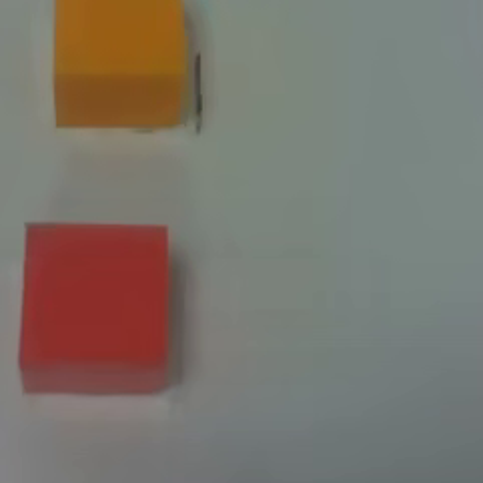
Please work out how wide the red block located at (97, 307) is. 41 mm
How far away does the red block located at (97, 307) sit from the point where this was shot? 329 mm
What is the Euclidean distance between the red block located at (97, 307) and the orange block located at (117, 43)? 82 mm
